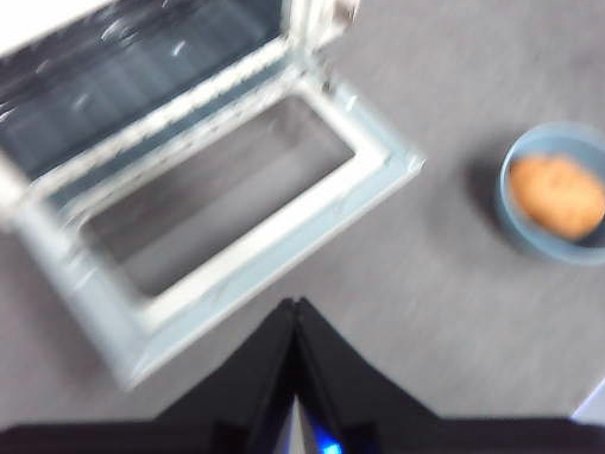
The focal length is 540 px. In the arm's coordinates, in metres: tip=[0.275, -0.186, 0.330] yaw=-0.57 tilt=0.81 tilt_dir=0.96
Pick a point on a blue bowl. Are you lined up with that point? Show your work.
Blue bowl: at (572, 140)
Where the gripper would land, going straight down: (277, 431)
Offset right in the image ≈ 0.254 m
Offset up in the image ≈ 0.232 m
Image right, in the arm's axes = (cos(yaw), sin(yaw)) = (cos(-0.57), sin(-0.57)) = (0.842, -0.540)
Image up, in the arm's axes = (-sin(yaw), cos(yaw)) = (0.540, 0.842)
Move = offset right × image right + offset up × image up = 0.254 × (0.842, -0.540) + 0.232 × (0.540, 0.842) = (0.339, 0.058) m
Target = tip + move = (0.275, -0.186) + (0.339, 0.058) = (0.614, -0.128) m
Length of the move = √(0.339² + 0.058²) = 0.344 m
Lined up (within 0.02 m)? 0.344 ≥ 0.02, so no
